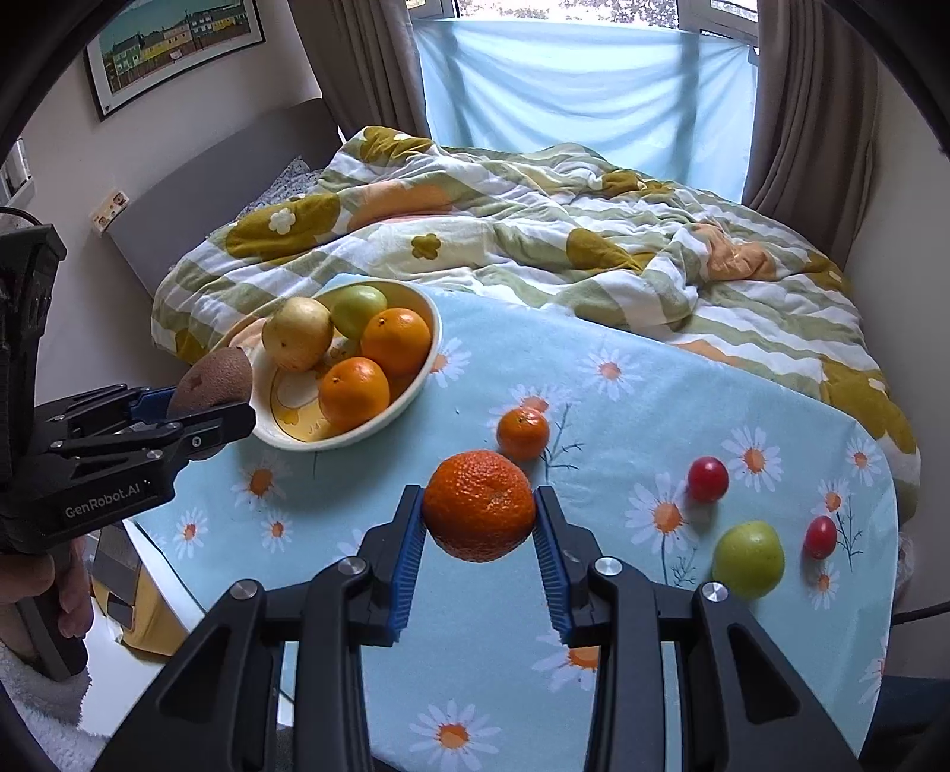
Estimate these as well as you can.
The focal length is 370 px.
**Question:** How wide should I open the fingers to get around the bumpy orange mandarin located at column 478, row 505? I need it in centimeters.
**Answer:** 3.4 centimeters.

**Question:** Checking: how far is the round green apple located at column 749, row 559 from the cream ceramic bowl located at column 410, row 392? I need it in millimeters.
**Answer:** 253 millimeters.

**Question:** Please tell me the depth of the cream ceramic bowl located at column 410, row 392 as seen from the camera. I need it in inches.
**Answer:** 10.4 inches.

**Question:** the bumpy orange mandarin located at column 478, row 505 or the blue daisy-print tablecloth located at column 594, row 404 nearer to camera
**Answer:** The bumpy orange mandarin.

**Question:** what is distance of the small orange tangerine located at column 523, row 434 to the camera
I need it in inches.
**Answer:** 9.5 inches.

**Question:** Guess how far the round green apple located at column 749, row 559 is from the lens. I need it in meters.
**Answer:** 0.153 meters.

